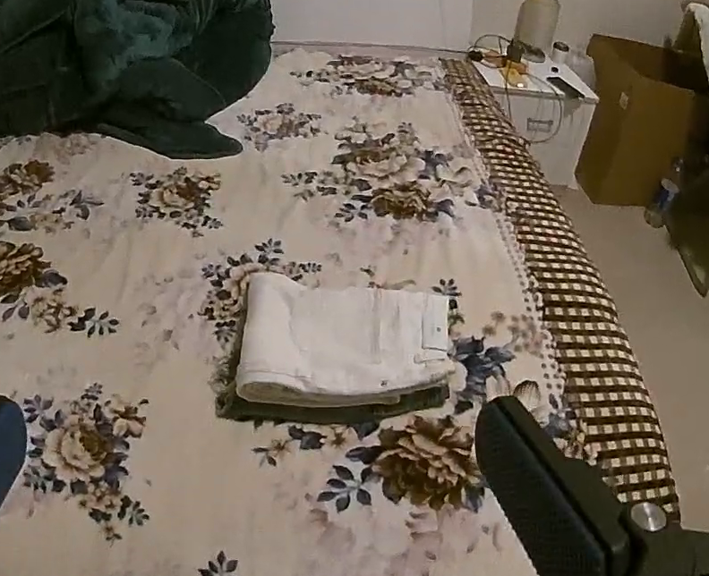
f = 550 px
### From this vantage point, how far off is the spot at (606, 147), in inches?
87.7 inches

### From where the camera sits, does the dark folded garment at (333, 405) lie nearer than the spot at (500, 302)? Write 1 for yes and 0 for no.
1

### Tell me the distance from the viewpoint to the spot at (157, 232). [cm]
118.9 centimeters

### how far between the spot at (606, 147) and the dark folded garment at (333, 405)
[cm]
197.1 centimeters

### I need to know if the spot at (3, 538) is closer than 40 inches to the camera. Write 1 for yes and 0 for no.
1

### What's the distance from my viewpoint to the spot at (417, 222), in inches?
51.0 inches

